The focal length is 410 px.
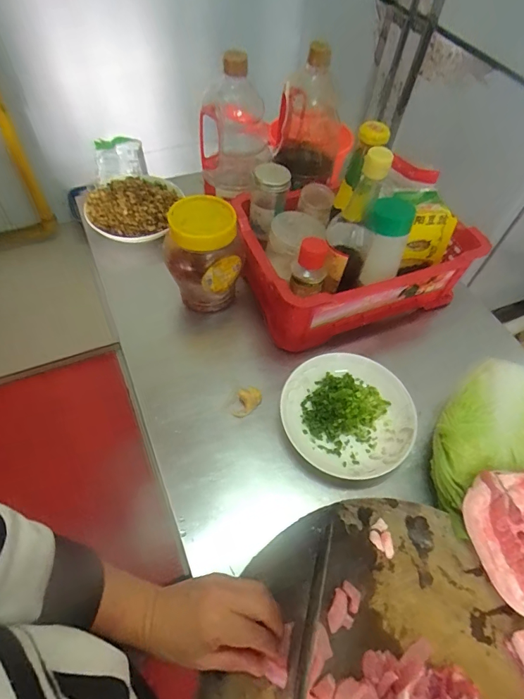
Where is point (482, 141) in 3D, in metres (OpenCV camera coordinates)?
(0.595, -0.561, 1.096)

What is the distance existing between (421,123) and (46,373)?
144.1 centimetres

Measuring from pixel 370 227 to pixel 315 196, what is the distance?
0.399 feet

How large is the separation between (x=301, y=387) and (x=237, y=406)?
0.10m

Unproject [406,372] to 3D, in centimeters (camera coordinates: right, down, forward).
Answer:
(53.3, 8.4, 149.8)

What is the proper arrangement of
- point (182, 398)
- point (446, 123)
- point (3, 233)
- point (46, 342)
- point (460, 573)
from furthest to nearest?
point (46, 342)
point (3, 233)
point (446, 123)
point (182, 398)
point (460, 573)

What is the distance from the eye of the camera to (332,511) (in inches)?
18.28

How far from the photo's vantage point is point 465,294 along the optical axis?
1.31m

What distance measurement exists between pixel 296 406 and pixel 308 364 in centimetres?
6.5

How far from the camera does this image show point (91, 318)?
1.77 meters

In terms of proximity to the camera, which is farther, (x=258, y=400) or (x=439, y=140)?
(x=439, y=140)

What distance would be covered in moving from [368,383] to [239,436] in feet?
0.67

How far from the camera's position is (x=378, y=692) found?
38.0 centimetres

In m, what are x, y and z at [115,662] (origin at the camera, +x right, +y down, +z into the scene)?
(-0.100, 0.214, 0.278)

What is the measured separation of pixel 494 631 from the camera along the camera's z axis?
1.355 ft

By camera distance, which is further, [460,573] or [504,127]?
[504,127]

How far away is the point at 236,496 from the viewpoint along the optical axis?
509mm

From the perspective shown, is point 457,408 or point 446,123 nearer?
point 457,408

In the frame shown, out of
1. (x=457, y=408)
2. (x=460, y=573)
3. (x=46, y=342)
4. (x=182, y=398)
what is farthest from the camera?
(x=46, y=342)

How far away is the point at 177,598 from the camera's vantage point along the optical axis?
0.36m

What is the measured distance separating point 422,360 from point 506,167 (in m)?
0.65

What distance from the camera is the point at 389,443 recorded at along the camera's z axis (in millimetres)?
548

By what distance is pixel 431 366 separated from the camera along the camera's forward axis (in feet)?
4.79
